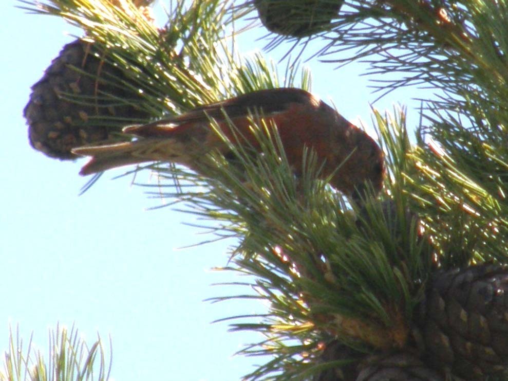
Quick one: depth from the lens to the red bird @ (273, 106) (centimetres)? 61.7 centimetres
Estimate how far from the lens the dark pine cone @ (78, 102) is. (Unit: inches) 21.9 inches
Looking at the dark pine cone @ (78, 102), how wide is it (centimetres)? 5.6 centimetres
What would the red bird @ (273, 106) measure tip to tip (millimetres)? 151 millimetres
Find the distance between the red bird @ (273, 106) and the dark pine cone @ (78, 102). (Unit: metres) 0.109 metres
